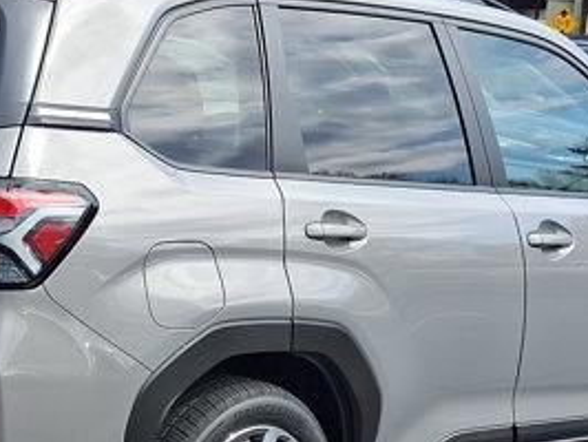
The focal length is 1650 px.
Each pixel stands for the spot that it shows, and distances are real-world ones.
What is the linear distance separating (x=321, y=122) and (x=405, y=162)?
336mm

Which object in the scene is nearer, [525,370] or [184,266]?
[184,266]

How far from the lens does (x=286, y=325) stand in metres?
4.10

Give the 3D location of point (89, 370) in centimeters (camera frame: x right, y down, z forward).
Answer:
(-46, 33, 367)

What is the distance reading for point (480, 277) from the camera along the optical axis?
4700mm

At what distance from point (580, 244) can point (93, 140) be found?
1879 millimetres

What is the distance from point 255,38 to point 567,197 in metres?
1.32

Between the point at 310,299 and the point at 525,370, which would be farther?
the point at 525,370

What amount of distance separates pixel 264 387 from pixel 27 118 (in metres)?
0.94

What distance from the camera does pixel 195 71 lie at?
13.5 feet

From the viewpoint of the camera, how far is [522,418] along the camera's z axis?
497cm

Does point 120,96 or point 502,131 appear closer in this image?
point 120,96

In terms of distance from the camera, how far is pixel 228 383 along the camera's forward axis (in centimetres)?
407

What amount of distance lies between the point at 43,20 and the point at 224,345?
2.87ft

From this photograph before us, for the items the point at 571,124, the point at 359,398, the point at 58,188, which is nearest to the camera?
the point at 58,188

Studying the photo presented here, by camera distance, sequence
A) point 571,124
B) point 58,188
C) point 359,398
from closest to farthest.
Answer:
point 58,188
point 359,398
point 571,124

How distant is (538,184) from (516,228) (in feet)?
0.89

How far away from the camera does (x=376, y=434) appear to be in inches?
175

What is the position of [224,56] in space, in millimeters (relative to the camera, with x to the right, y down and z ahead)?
(-177, -416, 4211)

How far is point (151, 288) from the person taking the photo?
3.80 meters

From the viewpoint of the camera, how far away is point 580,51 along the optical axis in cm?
551

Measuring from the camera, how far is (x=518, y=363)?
489cm

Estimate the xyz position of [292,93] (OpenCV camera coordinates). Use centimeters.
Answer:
(0, -33, 434)
